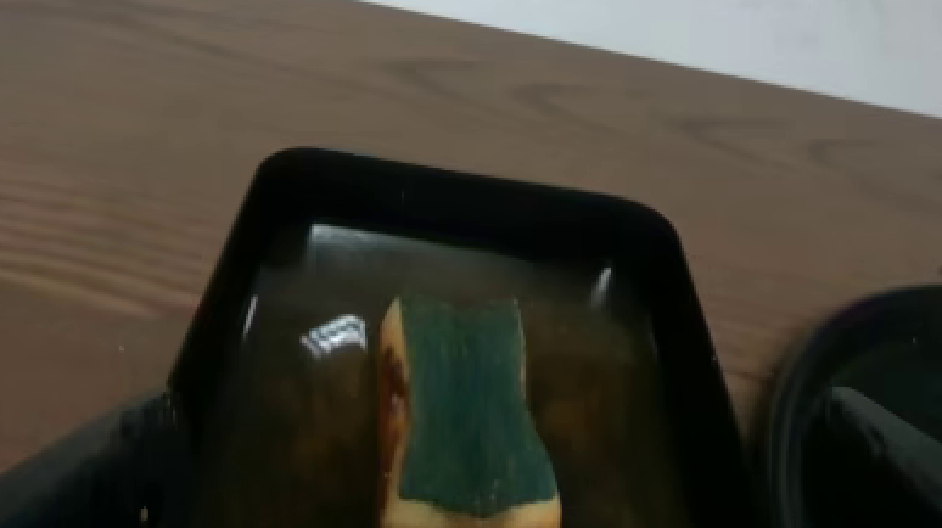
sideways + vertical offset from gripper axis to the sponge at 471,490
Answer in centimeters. In the gripper's own frame, pointing the fingers straight at the sponge at 471,490 calls for a shift of 0.8 cm to the left and 12.5 cm down.
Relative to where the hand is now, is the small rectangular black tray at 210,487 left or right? The small rectangular black tray at 210,487? left.
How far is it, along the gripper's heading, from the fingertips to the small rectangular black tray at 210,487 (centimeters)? Close to 10.7 cm.
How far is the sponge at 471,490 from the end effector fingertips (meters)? 0.159 m in a straight line.
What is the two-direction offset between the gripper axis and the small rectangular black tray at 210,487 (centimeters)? You'd move 9.2 cm to the left and 13.6 cm down.
